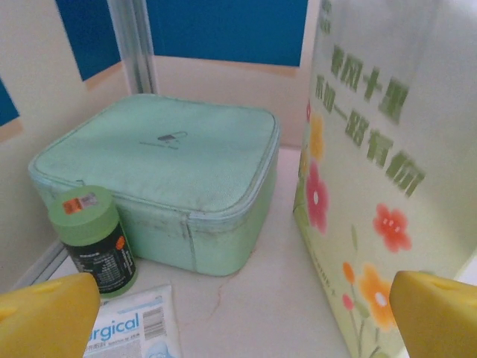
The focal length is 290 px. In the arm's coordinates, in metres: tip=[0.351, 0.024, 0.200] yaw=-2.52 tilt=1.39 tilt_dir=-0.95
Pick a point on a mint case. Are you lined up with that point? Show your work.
Mint case: pixel (171, 171)
Spot straight below the gripper: below the picture
Offset right in the picture: about -0.068 m
Offset up in the picture: about 0.188 m
Picture right, in the arm's axes = (cos(yaw), sin(yaw)) = (cos(-2.52), sin(-2.52)) = (-0.813, -0.582)
Picture up, in the arm's axes = (-sin(yaw), cos(yaw)) = (0.582, -0.813)
Move = offset right * picture right + offset up * picture up = -0.068 * (-0.813, -0.582) + 0.188 * (0.582, -0.813) = (0.165, -0.113) m
New position = tip + move = (0.351, 0.024) + (0.165, -0.113) = (0.516, -0.089) m
Distance to move = sqrt(0.165^2 + (-0.113)^2) = 0.200 m
Lined up (within 0.02 m)? 0.200 >= 0.02, so no
